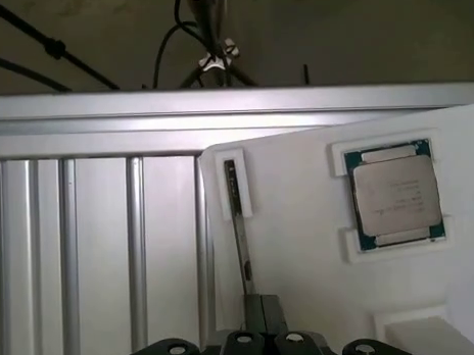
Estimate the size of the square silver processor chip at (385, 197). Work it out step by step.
Actual size ≈ 4.2 cm
Opposite edges: (357, 202), (438, 188)
Size in the image = √((438 − 357)² + (202 − 188)²) = 82 px
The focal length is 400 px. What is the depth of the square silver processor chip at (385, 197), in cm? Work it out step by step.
Distance from the camera = focal length × actual size / size in the image = 400 × 4.2 / 82 = 20.5 cm
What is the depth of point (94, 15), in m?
1.079
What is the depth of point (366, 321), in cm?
21.9
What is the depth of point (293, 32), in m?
1.069
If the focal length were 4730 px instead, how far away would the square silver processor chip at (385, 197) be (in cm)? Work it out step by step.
Distance from the camera = focal length × actual size / size in the image = 4730 × 4.2 / 82 = 242.3 cm
